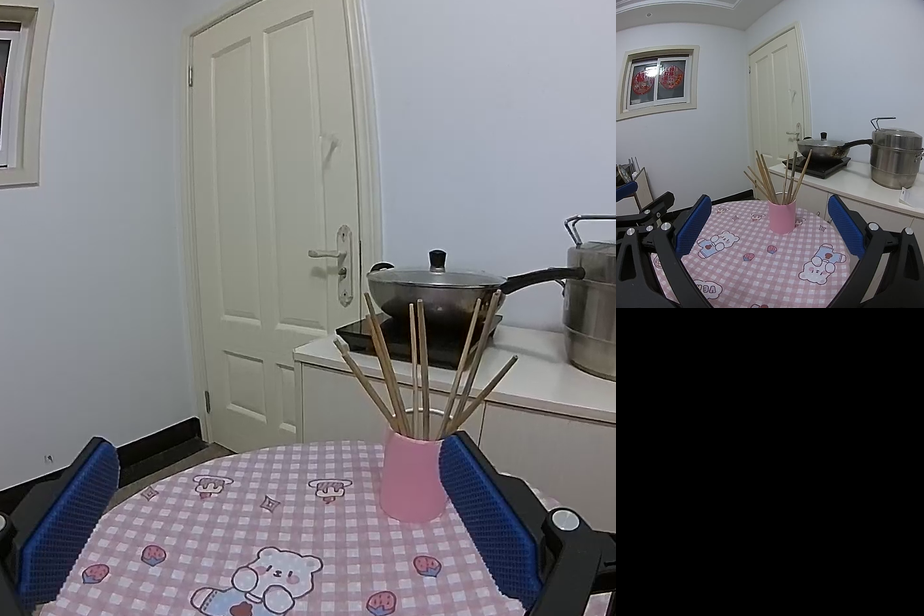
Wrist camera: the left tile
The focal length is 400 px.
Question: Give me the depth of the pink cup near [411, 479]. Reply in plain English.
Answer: The scene depth at the pink cup near [411, 479] is 38.2 centimeters.

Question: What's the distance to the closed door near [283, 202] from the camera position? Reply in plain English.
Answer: The closed door near [283, 202] appears at a camera distance of 139.9 centimeters.

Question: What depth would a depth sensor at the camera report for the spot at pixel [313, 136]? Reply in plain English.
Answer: The spot at pixel [313, 136] sits 127.4 centimeters from the camera.

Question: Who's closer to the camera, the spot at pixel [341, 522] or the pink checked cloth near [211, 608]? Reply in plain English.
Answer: Between the pink checked cloth near [211, 608] and the spot at pixel [341, 522], the nearer to the camera turns out to be the pink checked cloth near [211, 608].

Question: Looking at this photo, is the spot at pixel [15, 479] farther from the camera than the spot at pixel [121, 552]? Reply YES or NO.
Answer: YES

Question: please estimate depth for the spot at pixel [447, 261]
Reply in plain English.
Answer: Seen from the camera, the spot at pixel [447, 261] lies at a depth of 108.2 centimeters.

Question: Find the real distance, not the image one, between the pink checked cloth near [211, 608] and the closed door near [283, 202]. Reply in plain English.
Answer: The vector from the pink checked cloth near [211, 608] to the closed door near [283, 202] has a length of 129.2 centimeters.

